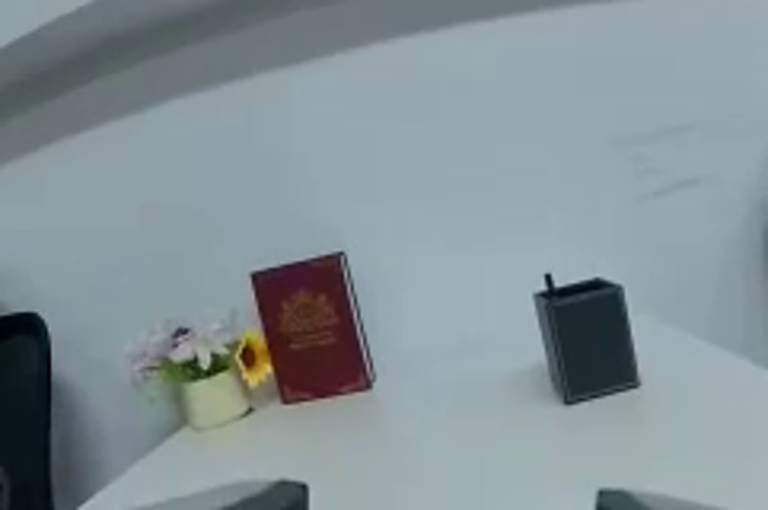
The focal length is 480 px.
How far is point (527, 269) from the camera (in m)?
0.83
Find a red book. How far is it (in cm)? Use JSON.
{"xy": [307, 307], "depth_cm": 72.8}
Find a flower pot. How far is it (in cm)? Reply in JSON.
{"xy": [215, 400], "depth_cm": 68.7}
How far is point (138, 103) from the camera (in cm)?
79.1
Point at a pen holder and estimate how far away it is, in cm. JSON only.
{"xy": [584, 320], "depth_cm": 49.7}
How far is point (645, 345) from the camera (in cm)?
63.5
